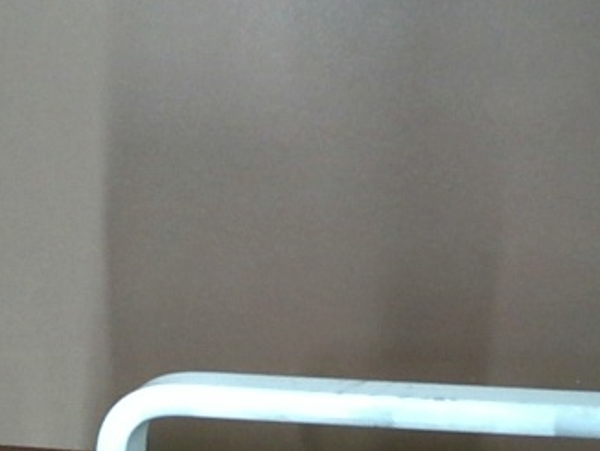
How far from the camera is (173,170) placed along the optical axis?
314 millimetres

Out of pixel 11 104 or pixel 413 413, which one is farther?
pixel 11 104

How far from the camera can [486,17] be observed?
0.281 metres

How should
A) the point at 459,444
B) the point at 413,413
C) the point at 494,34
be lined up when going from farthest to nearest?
1. the point at 459,444
2. the point at 494,34
3. the point at 413,413

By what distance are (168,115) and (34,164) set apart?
0.213 ft

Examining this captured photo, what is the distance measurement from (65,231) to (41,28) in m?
0.087

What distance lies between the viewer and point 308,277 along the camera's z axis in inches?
12.15

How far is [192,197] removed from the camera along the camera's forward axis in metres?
0.314

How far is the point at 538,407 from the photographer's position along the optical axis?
0.175 metres

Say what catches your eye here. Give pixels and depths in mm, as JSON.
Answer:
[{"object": "white U-shaped bar handle", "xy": [470, 413], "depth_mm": 176}]

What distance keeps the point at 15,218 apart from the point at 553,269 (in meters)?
0.235

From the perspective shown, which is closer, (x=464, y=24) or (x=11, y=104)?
(x=464, y=24)

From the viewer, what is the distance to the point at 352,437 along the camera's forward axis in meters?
0.315

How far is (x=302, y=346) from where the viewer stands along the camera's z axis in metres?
0.313

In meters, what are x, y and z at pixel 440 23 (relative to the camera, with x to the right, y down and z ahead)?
(0.057, -0.081, 0.285)

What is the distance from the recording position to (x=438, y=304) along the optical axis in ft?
0.981

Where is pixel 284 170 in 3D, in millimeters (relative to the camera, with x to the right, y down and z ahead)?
(-6, -23, 305)

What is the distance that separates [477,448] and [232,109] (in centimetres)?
18.1
